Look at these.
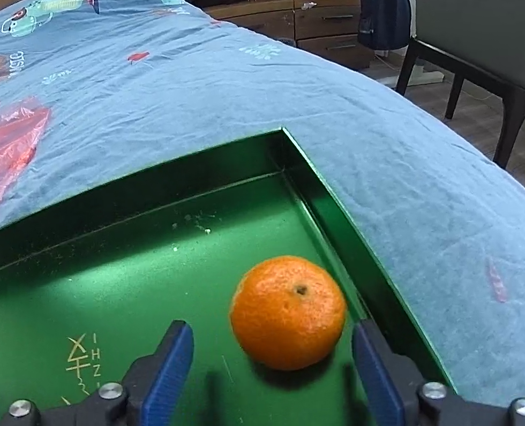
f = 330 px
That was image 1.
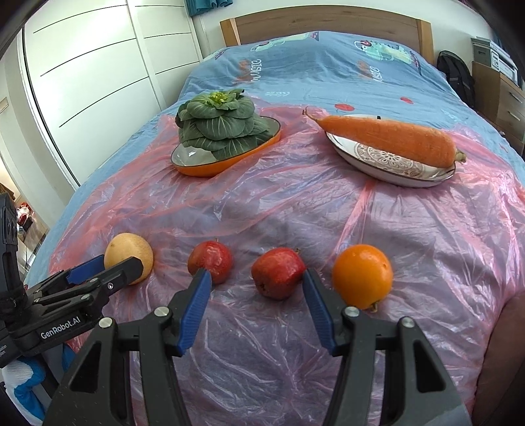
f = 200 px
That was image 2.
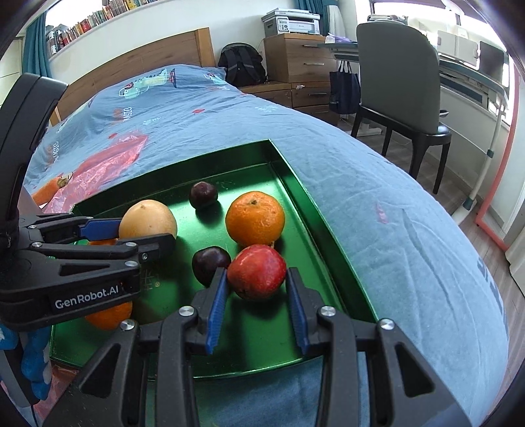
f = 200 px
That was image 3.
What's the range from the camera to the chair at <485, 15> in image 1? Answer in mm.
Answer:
547 mm
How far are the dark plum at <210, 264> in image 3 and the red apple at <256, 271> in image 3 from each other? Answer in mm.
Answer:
39 mm
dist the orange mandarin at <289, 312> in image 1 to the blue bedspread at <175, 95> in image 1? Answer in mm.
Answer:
291 mm
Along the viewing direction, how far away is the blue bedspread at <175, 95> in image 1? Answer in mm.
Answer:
331 mm
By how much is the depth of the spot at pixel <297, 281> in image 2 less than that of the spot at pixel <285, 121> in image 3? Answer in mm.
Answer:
234 mm
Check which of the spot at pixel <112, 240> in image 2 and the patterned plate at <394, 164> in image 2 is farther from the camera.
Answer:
The patterned plate at <394, 164> in image 2
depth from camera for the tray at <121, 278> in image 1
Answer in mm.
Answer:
172 mm
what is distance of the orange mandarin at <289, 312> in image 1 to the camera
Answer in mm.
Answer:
111 mm
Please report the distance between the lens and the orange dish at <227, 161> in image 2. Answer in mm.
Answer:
226 mm
